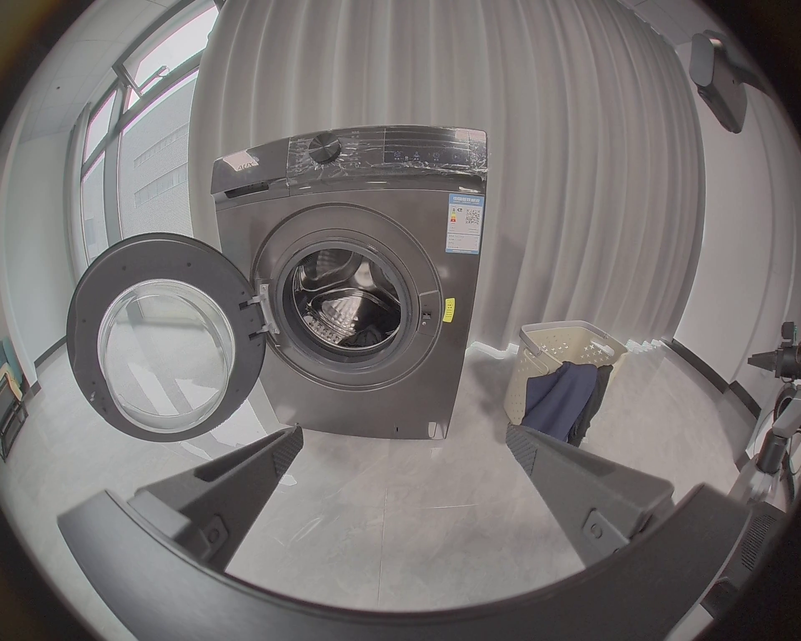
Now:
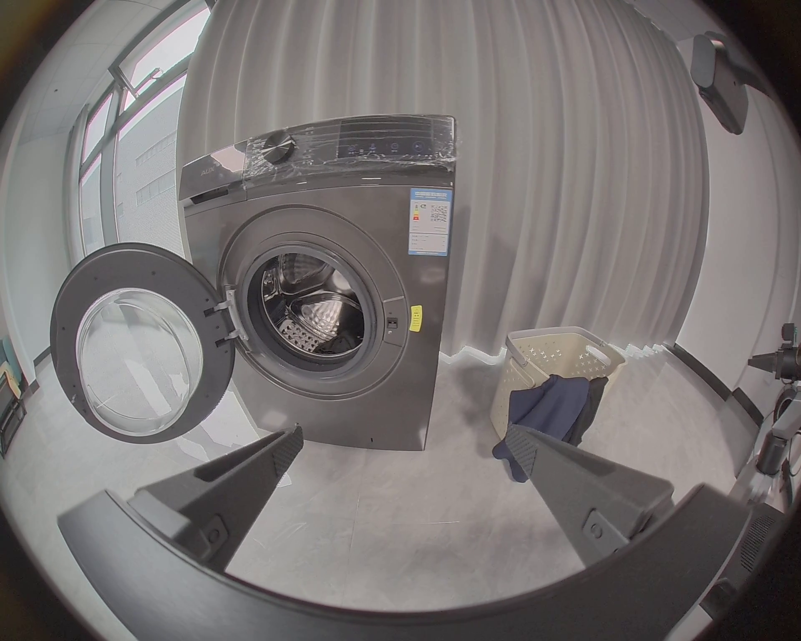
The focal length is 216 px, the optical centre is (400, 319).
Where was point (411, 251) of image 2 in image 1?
[447, 249]
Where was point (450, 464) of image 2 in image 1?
[470, 451]
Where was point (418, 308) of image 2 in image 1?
[451, 301]
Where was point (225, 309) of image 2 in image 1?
[258, 303]
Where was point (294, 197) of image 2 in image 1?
[339, 196]
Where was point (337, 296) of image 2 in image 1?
[359, 292]
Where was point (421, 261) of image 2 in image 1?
[456, 258]
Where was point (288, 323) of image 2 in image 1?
[309, 319]
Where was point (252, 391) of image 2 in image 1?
[273, 386]
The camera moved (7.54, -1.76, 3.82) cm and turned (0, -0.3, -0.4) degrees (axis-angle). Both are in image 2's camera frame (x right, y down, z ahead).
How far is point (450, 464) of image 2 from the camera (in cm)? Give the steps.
In image 1: (470, 451)
Lens distortion: too large to triangulate
Depth ≈ 59.0 cm
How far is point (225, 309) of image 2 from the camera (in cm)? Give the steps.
In image 1: (258, 303)
Lens distortion: too large to triangulate
Depth ≈ 42.4 cm
